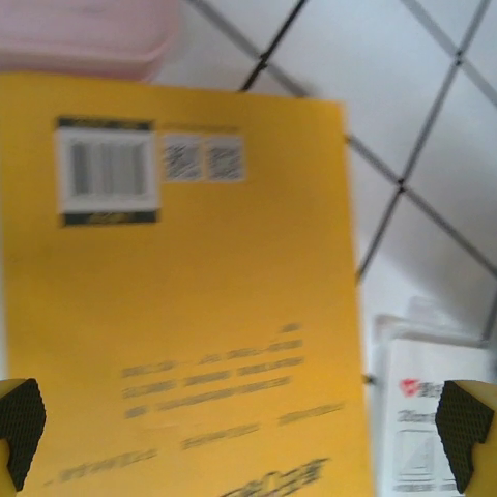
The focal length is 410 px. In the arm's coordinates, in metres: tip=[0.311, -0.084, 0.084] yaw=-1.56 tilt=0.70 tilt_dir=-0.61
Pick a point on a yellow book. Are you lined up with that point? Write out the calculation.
Yellow book: at (179, 282)
Where the gripper would land if lowered straight down: (164, 358)
Error right in the picture ≈ 0.004 m
Error up in the picture ≈ 0.028 m
Picture right, in the arm's axes = (cos(yaw), sin(yaw)) = (cos(-1.56), sin(-1.56)) = (0.011, -1.000)
Picture up, in the arm's axes = (-sin(yaw), cos(yaw)) = (1.000, 0.011)
Move = error right × picture right + error up × picture up = 0.004 × (0.011, -1.000) + 0.028 × (1.000, 0.011) = (0.028, -0.004) m
Goal = tip + move = (0.311, -0.084) + (0.028, -0.004) = (0.339, -0.088) m
Distance to move = √(0.028² + (-0.004)²) = 0.028 m
Lined up (within 0.02 m)? 0.028 ≥ 0.02, so no
